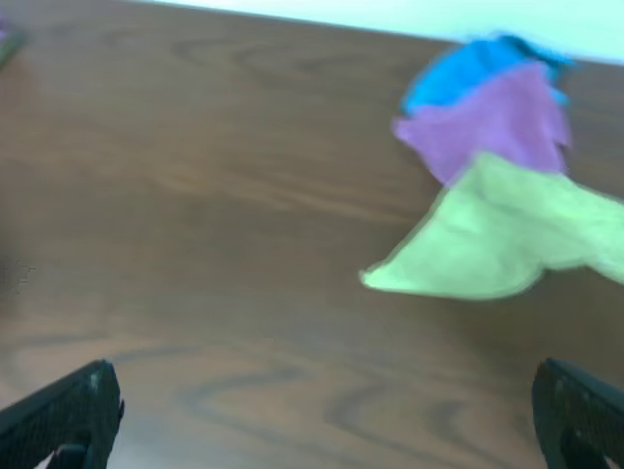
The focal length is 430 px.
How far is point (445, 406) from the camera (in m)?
0.402
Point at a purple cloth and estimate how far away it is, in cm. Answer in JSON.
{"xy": [505, 120], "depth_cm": 51.2}
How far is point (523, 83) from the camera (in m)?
0.502
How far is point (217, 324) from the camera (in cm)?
43.6
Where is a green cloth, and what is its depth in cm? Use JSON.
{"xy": [517, 223], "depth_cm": 46.0}
